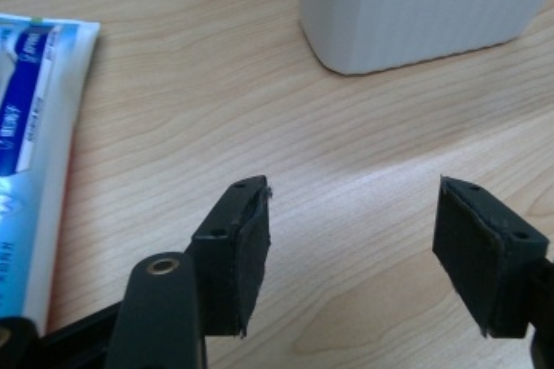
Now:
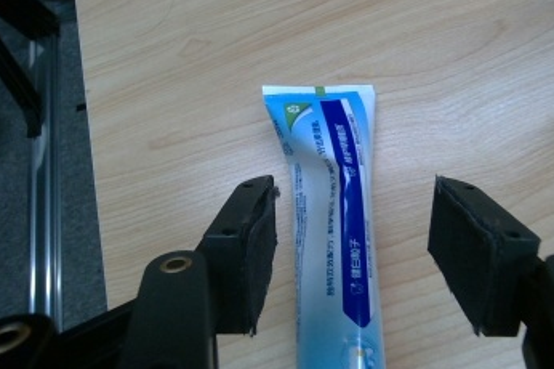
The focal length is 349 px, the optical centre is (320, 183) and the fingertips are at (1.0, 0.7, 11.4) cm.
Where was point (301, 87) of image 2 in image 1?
[16, 16]
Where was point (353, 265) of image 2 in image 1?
[4, 126]
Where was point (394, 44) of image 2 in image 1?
out of view
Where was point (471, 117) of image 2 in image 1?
[192, 48]
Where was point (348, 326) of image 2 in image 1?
out of view
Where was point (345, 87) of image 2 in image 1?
[67, 21]
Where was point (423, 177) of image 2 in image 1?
[142, 92]
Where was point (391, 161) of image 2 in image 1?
[113, 82]
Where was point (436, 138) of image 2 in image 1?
[159, 64]
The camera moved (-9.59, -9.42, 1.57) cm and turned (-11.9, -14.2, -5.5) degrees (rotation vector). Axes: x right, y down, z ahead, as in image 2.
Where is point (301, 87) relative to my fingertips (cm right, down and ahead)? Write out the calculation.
Same point in image 1: (16, 16)
Lens distortion: small
With the camera's turn undone = (16, 16) rotated by (11.9, 14.2, 5.5) degrees = (135, -71)
Shift in x = 135 − 301 = -166 px
Pixels from centre = 135 − 320 = -185 px
Depth = (focal length × move right − pixels from centre × move ahead) ÷ shift = (349 × (-9.59) − (-185) × 1.57) ÷ (-166) = (-3346.91 − (-290.45)) ÷ (-166) = -3056.46 ÷ (-166) = 18.4 cm
Right of the camera = (x − centre x) × depth ÷ focal length = (301 − 320) × 18.4 ÷ 349 = -1.0 cm
Down from the camera = (y − centre y) × depth ÷ focal length = (87 − 183) × 18.4 ÷ 349 = -5.1 cm
Offset = (right, down, depth) − fingertips = (-1.0, -5.1, 18.4) − (1.0, 0.7, 11.4) = (-2.0, -5.8, 7.0) cm
Between the fingers? no
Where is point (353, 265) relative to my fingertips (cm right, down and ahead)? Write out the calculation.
Same point in image 1: (4, 126)
Lens distortion: small
With the camera's turn undone = (4, 126) rotated by (11.9, 14.2, 5.5) degrees = (131, 40)
Shift in y = 40 − 265 = -225 px
Pixels from centre = 40 − 183 = -143 px
Depth = (focal length × move down − pixels from centre × move ahead) ÷ shift = (349 × (-9.42) − (-143) × 1.57) ÷ (-225) = (-3287.58 − (-224.51)) ÷ (-225) = -3063.07 ÷ (-225) = 13.6 cm
Right of the camera = (x − centre x) × depth ÷ focal length = (353 − 320) × 13.6 ÷ 349 = 1.3 cm
Down from the camera = (y − centre y) × depth ÷ focal length = (265 − 183) × 13.6 ÷ 349 = 3.2 cm
Offset = (right, down, depth) − fingertips = (1.3, 3.2, 13.6) − (1.0, 0.7, 11.4) = (0.3, 2.5, 2.2) cm
Between the fingers? no
